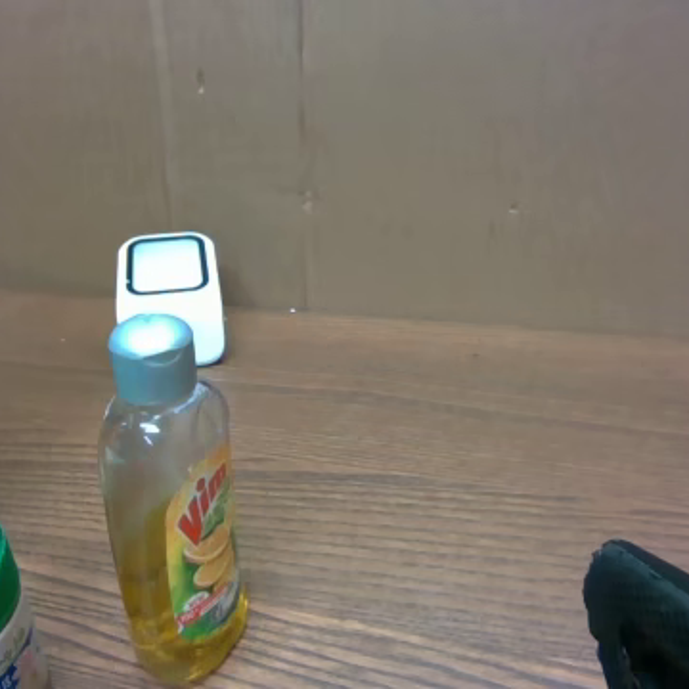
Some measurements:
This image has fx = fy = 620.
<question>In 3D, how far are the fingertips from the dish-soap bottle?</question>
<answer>14.7 cm</answer>
